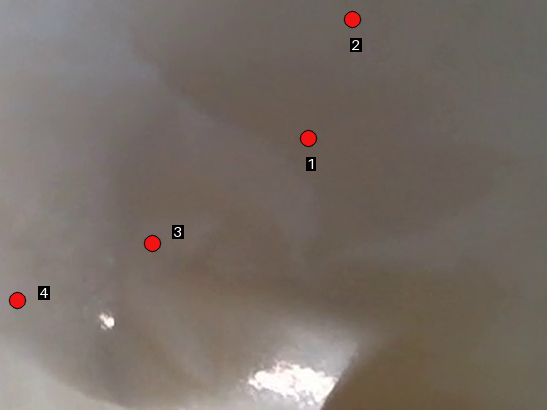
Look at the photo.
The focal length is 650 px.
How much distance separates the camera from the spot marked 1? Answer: Somewhere near 7.7 cm.
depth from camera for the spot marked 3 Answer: That's 8.6 cm.
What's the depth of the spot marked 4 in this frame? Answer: The camera is 9.4 cm from the spot marked 4.
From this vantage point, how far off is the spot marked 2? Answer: Somewhere near 7.1 cm.
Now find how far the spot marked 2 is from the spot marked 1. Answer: roughly 1.4 cm
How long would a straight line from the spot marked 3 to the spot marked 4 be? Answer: Approximately 2.6 cm.
